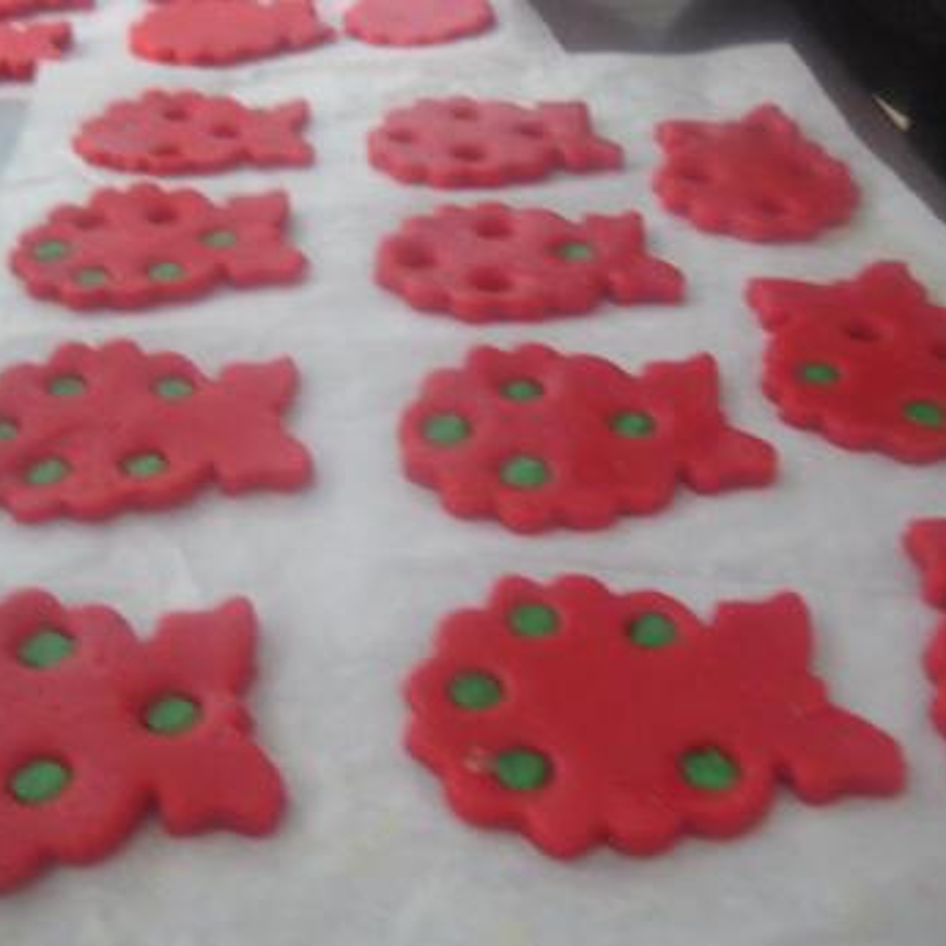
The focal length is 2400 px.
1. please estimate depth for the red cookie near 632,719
40.5 cm
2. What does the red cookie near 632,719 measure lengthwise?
8.3 cm
